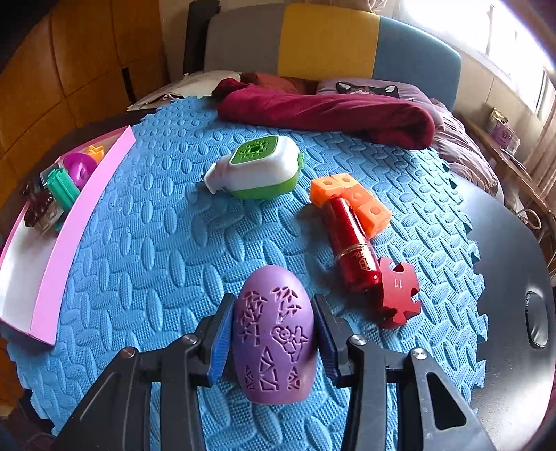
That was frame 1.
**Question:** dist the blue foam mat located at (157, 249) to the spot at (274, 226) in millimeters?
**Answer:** 94 millimetres

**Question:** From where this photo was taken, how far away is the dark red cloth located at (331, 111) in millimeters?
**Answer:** 232 millimetres

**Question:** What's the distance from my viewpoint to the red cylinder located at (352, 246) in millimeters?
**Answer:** 125 millimetres

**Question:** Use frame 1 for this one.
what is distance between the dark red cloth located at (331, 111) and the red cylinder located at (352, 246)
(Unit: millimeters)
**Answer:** 204 millimetres

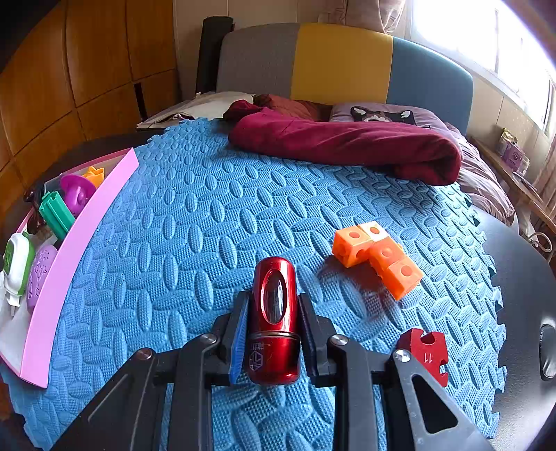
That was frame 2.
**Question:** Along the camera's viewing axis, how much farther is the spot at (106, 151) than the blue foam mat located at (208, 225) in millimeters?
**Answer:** 192 millimetres

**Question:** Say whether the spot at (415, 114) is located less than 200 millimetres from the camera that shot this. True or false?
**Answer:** false

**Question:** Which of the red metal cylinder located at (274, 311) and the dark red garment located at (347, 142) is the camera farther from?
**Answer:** the dark red garment

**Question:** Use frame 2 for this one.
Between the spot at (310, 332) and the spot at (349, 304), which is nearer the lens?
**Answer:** the spot at (310, 332)

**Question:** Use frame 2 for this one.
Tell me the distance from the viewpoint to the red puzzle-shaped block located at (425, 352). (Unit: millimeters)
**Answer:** 88 millimetres

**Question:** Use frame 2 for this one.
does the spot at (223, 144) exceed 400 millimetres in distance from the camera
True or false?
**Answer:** false

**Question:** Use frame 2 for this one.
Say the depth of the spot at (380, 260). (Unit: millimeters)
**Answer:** 129 millimetres

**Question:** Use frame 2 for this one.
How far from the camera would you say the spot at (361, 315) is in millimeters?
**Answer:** 123 millimetres

